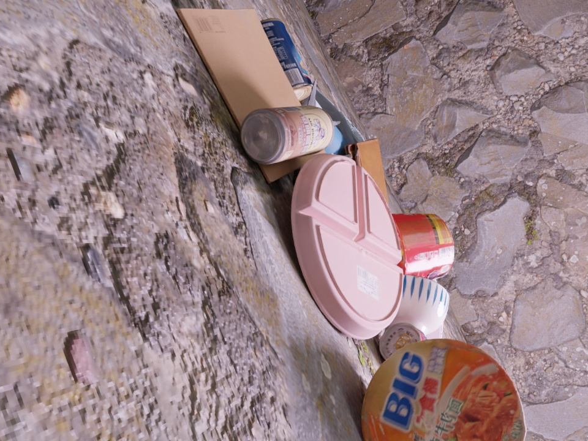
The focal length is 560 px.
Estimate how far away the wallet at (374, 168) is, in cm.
103.0
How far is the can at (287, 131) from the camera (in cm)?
63.3
